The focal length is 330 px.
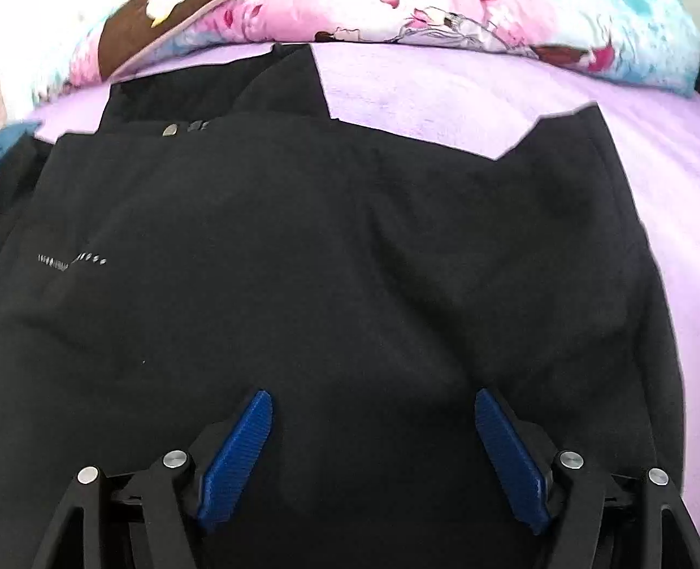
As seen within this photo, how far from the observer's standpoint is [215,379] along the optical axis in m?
0.122

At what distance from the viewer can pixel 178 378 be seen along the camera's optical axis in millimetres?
123

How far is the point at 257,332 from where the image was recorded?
131 millimetres

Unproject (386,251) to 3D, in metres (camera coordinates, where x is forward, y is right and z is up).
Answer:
(0.145, 0.016, 0.015)

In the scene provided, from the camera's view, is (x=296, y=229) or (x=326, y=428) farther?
(x=296, y=229)

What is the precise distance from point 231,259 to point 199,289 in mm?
20

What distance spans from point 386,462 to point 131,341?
124mm

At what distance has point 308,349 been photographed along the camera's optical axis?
5.00 inches

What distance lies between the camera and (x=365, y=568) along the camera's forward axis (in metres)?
0.083

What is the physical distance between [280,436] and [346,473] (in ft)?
0.091

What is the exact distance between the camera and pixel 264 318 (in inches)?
5.24

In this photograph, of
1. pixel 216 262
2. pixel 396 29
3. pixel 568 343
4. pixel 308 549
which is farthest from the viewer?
pixel 396 29

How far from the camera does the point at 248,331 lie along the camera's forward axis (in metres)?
0.131

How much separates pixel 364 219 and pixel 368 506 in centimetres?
12.1

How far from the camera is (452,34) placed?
1.291 feet

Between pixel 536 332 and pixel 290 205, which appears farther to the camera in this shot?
pixel 290 205

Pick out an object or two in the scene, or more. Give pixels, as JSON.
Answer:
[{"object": "flowered quilt", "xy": [434, 6]}]

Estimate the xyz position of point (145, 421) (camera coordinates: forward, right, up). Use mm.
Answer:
(112, -87, -54)
